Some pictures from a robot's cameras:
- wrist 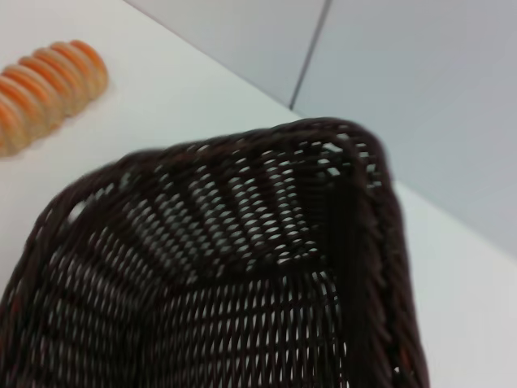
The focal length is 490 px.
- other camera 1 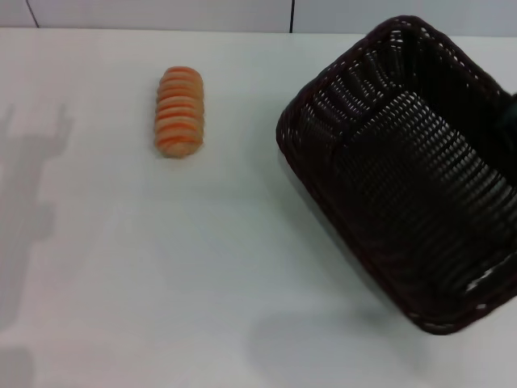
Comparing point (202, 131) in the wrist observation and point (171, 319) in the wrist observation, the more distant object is point (202, 131) in the wrist observation.
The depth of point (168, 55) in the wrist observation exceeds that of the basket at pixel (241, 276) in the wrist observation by thirteen centimetres.
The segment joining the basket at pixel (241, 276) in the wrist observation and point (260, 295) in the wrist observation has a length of two centimetres.
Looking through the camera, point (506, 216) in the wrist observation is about forty-six centimetres away.
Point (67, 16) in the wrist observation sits fifty-four centimetres from the camera.
